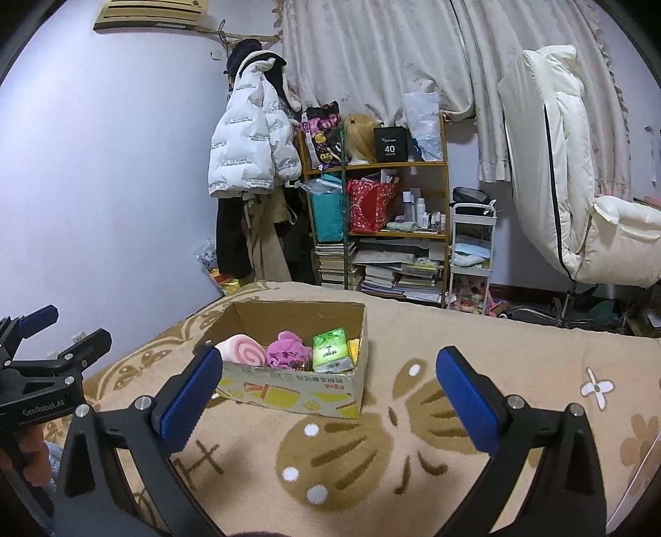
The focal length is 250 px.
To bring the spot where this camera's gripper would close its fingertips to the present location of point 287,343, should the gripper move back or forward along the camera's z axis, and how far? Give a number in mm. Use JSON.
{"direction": "forward", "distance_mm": 184}

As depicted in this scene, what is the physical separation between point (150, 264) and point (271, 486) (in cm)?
127.4

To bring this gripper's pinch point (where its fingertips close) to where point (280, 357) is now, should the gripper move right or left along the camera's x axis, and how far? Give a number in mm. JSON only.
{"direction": "left", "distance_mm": 61}

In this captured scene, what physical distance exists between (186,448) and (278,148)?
44.93 inches

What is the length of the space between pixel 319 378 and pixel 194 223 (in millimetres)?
1333

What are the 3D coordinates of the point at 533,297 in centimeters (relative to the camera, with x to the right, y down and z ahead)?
(116.4, 13.1, 110.4)

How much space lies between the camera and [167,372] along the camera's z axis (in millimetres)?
419

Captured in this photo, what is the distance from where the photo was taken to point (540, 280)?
1.064 metres

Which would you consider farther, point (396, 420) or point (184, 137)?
point (184, 137)

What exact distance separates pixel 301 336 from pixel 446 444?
30.2 cm

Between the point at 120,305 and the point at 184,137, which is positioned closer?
the point at 120,305

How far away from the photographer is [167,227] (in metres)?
1.169

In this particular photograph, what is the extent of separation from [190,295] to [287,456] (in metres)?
1.305

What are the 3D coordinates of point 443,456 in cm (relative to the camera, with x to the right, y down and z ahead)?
(14.5, 23.1, 23.8)

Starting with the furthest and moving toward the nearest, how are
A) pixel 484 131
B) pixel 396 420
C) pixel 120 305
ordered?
1. pixel 120 305
2. pixel 484 131
3. pixel 396 420

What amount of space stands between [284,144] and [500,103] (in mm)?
1013

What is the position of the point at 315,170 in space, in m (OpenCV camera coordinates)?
(-0.065, -0.507, 1.180)

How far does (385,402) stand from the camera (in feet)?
1.116

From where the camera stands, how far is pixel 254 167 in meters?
0.971

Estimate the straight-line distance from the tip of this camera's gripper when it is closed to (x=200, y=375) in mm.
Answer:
69

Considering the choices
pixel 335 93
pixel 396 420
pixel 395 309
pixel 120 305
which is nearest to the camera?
pixel 396 420

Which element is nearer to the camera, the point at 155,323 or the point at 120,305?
the point at 120,305

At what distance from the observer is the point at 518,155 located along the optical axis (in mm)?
705

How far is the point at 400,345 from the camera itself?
45.6 cm

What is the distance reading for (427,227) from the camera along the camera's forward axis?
1.128m

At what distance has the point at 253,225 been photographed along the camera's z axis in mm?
1268

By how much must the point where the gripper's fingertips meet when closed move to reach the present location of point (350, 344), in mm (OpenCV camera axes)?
(31, 73, 255)
